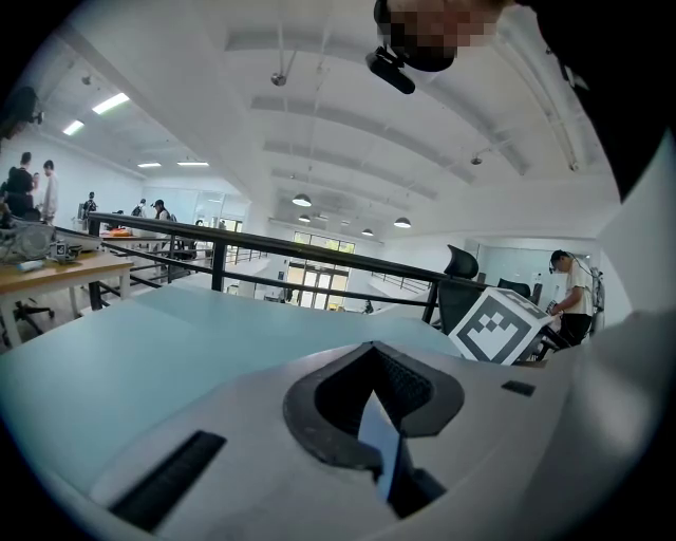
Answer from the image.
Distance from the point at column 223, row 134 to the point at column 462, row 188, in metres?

roughly 6.335 metres

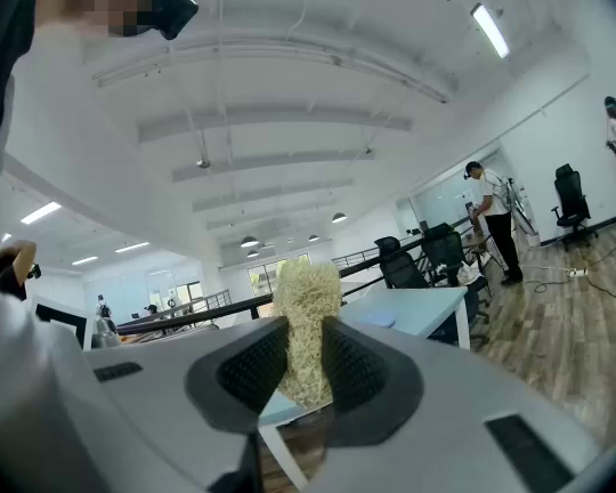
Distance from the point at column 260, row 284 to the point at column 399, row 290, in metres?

roughly 6.877 metres

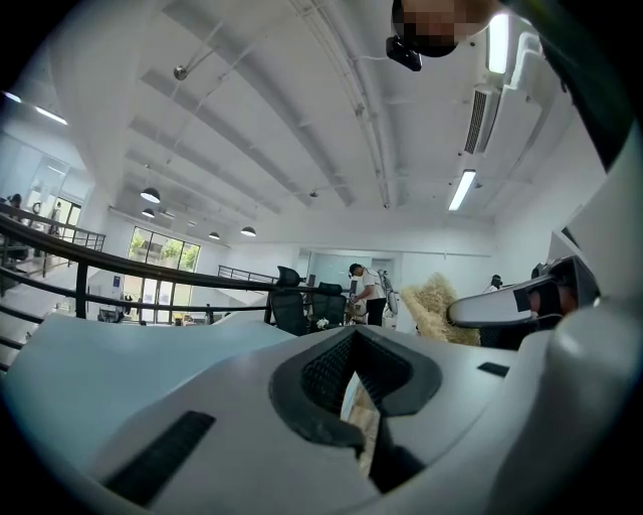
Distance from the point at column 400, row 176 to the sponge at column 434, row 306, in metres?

roughly 3.627 metres

